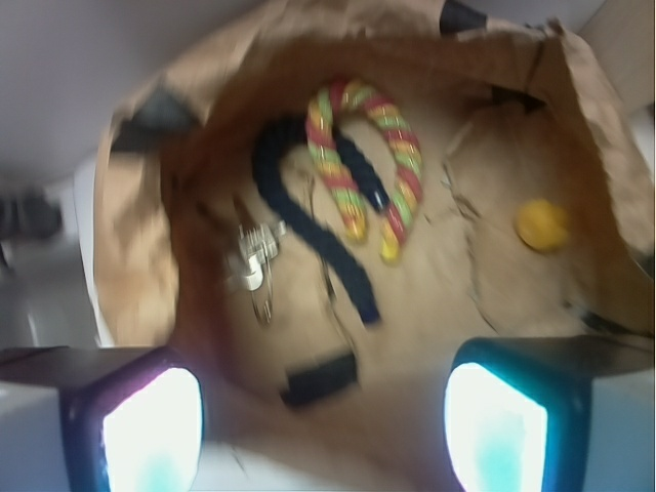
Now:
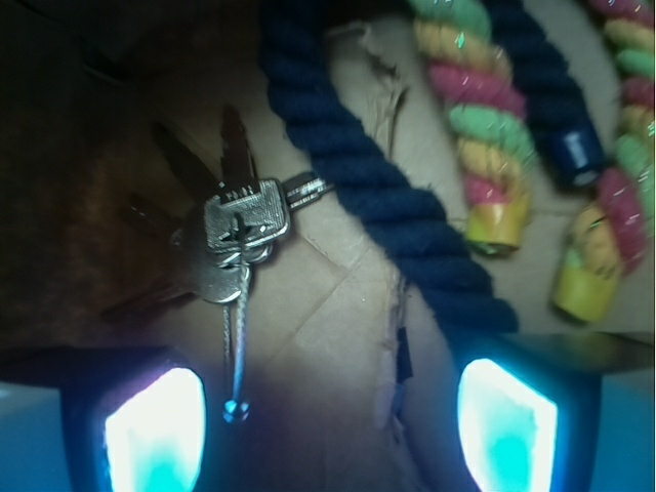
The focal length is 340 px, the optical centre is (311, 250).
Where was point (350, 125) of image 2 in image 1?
[294, 201]
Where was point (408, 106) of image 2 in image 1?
[315, 186]
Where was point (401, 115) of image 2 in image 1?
[313, 192]
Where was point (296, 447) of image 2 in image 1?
[293, 338]
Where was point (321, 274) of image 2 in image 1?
[291, 262]
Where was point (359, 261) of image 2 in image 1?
[306, 256]
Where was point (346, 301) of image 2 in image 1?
[303, 271]
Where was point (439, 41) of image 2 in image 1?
[323, 167]
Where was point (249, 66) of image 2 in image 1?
[242, 174]
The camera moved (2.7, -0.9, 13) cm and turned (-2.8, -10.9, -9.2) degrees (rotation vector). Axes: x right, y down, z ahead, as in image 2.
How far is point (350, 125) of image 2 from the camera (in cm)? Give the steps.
Match in image 1: (294, 201)
Lens distortion: small
With the camera's turn undone = (294, 201) rotated by (2.8, 10.9, 9.2) degrees = (368, 186)
Parallax in y = 186 − 125 = 61 px
Pixels from centre = 186 − 250 = -64 px
Depth = (focal length × move down − pixels from centre × move ahead) / parallax = (340 × (-0.9) − (-64) × 13) / 61 = (-306 − (-832)) / 61 = 526 / 61 = 8.6 cm
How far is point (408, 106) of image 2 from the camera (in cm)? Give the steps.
Match in image 1: (315, 186)
Lens distortion: small
With the camera's turn undone = (315, 186) rotated by (2.8, 10.9, 9.2) degrees = (393, 174)
Parallax in y = 174 − 106 = 68 px
Pixels from centre = 174 − 250 = -76 px
Depth = (focal length × move down − pixels from centre × move ahead) / parallax = (340 × (-0.9) − (-76) × 13) / 68 = (-306 − (-988)) / 68 = 682 / 68 = 10.0 cm
